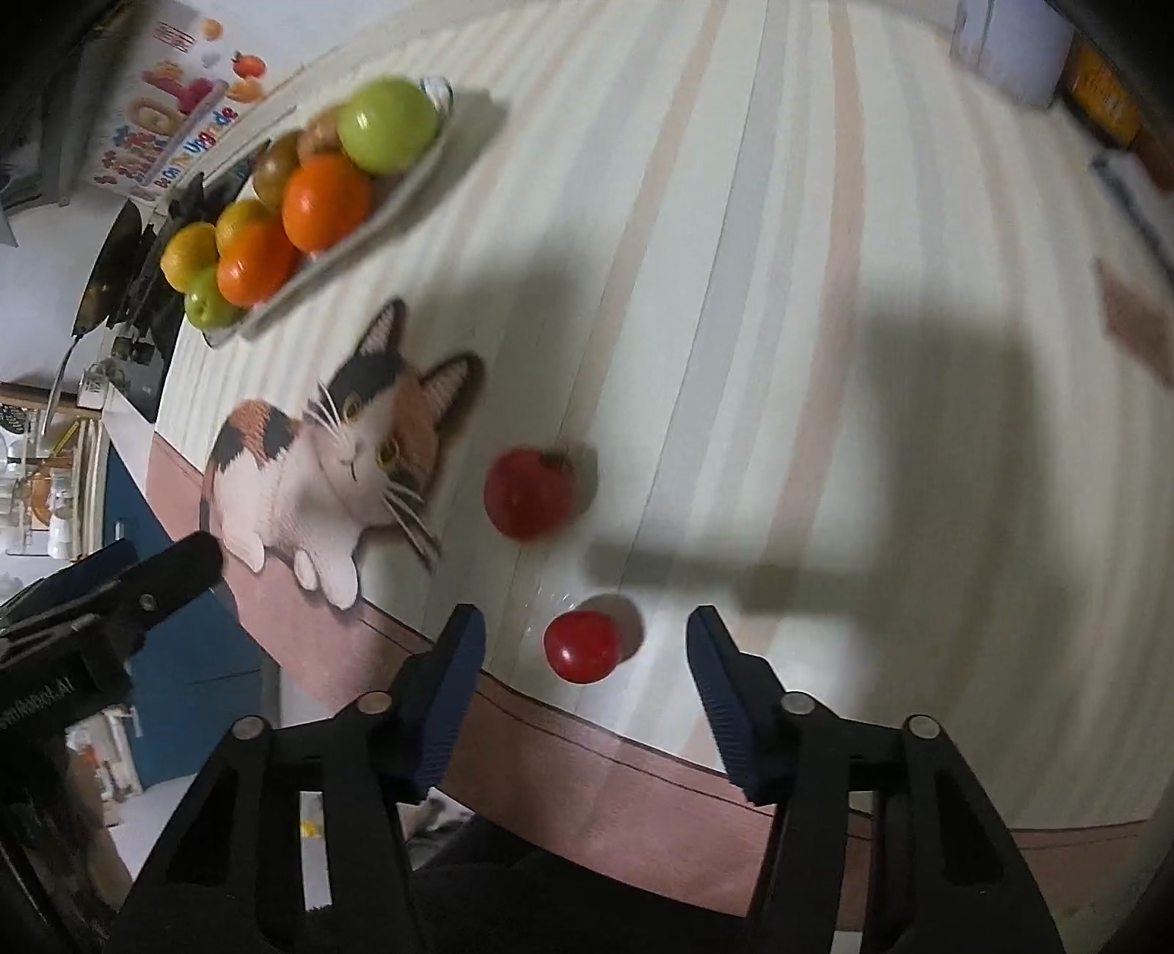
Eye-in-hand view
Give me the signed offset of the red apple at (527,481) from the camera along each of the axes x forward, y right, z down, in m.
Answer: 0.150, -0.019, -0.006
